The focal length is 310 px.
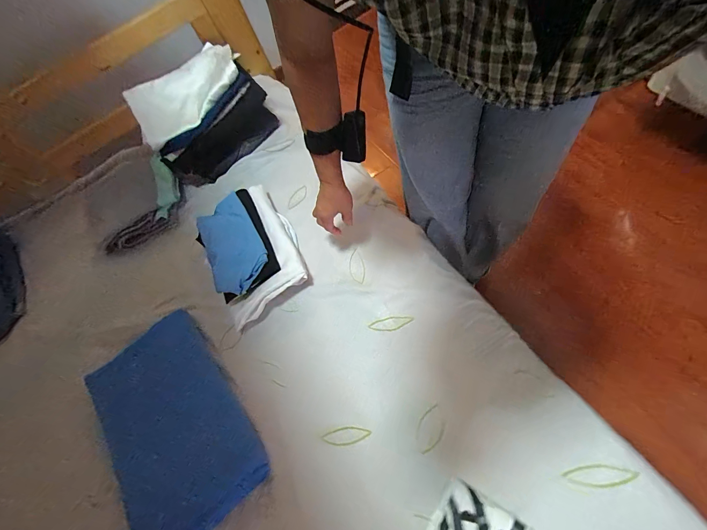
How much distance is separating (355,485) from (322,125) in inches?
21.56

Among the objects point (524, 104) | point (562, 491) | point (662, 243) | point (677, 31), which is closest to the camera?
point (677, 31)

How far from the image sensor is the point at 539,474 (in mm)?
438

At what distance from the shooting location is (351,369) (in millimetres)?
573

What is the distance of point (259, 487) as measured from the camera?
0.521 meters

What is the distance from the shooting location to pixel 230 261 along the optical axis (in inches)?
24.73

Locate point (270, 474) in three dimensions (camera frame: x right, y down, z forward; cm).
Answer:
(-13.7, 34.7, 52.0)

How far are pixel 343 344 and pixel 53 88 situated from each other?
0.690 meters

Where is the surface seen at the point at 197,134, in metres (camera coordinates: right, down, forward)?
(-0.337, -0.281, 0.680)

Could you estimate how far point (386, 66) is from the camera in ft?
1.540

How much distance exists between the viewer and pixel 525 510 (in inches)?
16.58

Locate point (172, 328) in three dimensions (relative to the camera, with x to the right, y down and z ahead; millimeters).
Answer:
(-356, 124, 618)

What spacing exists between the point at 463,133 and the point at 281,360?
0.518 meters

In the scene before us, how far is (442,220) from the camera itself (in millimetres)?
628

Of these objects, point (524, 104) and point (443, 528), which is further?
point (443, 528)

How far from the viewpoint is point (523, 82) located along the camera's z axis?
240 mm

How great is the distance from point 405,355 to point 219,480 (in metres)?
0.377

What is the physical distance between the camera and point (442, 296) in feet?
1.873

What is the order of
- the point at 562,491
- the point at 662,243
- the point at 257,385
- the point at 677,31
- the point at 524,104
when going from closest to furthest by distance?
the point at 677,31 < the point at 524,104 < the point at 562,491 < the point at 257,385 < the point at 662,243

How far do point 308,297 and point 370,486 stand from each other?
13.40 inches

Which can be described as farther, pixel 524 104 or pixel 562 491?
pixel 562 491

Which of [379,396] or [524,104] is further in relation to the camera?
[379,396]

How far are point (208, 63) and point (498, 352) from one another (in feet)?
2.728
